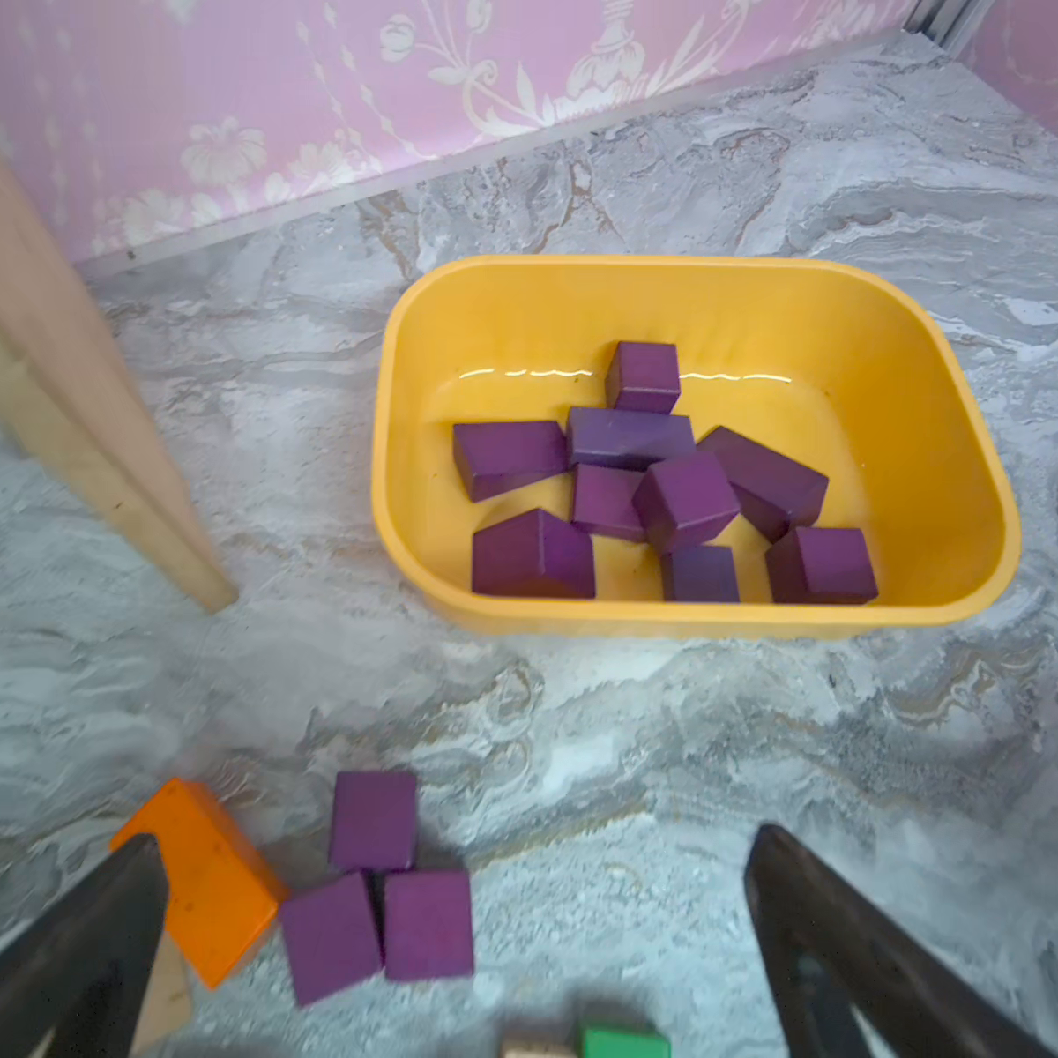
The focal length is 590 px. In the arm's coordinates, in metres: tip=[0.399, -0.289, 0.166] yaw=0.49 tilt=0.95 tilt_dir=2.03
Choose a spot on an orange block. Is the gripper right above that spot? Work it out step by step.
Orange block: pixel (205, 879)
Where the gripper would land: (445, 851)
Offset right in the image ~ -0.082 m
Offset up in the image ~ -0.007 m
Image right, in the arm's axes = (cos(yaw), sin(yaw)) = (cos(0.49), sin(0.49)) = (0.882, 0.471)
Image up, in the arm's axes = (-sin(yaw), cos(yaw)) = (-0.471, 0.882)
Move = offset right * image right + offset up * image up = -0.082 * (0.882, 0.471) + (-0.007) * (-0.471, 0.882) = (-0.069, -0.045) m
Goal = tip + move = (0.399, -0.289) + (-0.069, -0.045) = (0.330, -0.334) m
Distance to move = sqrt((-0.069)**2 + (-0.045)**2) = 0.082 m
Lined up (within 0.02 m)? 0.082 >= 0.02, so no
